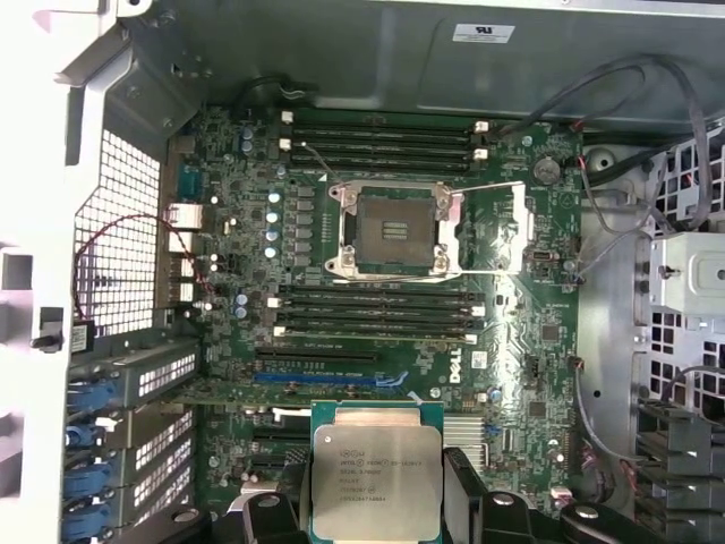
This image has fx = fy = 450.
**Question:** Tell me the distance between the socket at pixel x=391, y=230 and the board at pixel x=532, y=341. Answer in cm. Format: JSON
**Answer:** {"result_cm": 13.7}

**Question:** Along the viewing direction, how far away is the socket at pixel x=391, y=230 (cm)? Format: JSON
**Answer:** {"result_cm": 33.8}

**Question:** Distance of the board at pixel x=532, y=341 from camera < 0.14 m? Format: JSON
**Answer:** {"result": false}

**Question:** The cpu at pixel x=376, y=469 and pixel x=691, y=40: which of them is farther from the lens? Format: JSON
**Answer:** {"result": "pixel x=691, y=40"}

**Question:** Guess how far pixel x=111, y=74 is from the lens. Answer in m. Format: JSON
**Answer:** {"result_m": 0.206}

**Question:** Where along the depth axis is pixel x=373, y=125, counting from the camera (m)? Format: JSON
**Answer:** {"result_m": 0.339}

